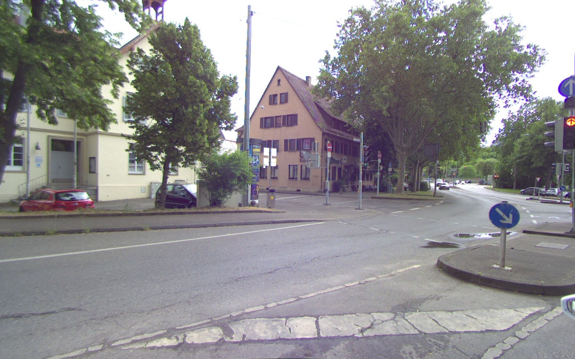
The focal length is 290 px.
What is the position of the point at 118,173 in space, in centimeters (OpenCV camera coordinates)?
(-1240, -57, 2132)

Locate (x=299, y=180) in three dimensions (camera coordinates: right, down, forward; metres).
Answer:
(1.18, -0.08, 33.84)

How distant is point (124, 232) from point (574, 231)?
12.6m

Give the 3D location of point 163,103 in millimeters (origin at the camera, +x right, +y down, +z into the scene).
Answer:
(-4270, -2533, 9969)

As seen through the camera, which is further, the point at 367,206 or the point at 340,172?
the point at 340,172

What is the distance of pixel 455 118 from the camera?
2729 cm

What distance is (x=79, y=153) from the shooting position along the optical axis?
70.4 feet

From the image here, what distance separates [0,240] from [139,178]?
1703 centimetres

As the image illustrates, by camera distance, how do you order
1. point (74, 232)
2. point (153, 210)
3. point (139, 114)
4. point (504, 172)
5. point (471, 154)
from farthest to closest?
point (504, 172), point (471, 154), point (139, 114), point (153, 210), point (74, 232)

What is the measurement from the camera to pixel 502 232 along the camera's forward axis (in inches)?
359

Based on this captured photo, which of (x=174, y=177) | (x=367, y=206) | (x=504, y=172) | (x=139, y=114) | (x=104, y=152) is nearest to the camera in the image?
(x=139, y=114)

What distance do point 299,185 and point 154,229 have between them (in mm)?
26319

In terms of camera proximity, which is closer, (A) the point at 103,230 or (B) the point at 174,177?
(A) the point at 103,230

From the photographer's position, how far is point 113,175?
2108 centimetres

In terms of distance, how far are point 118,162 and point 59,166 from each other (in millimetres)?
4398

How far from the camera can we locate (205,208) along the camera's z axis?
36.6 feet

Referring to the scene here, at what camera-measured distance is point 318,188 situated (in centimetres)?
3248

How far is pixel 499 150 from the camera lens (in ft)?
242

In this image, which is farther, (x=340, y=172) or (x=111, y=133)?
(x=340, y=172)

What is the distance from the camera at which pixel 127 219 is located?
339 inches

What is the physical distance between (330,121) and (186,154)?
32.7 metres

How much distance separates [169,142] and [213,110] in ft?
7.39

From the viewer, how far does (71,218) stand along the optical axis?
27.7 feet
